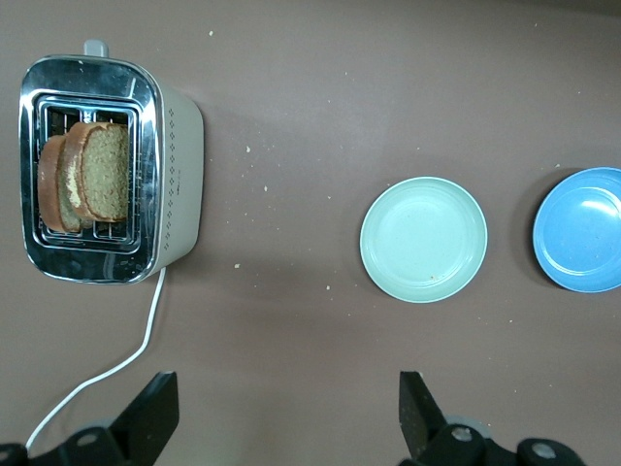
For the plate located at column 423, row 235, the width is 197 millimetres.
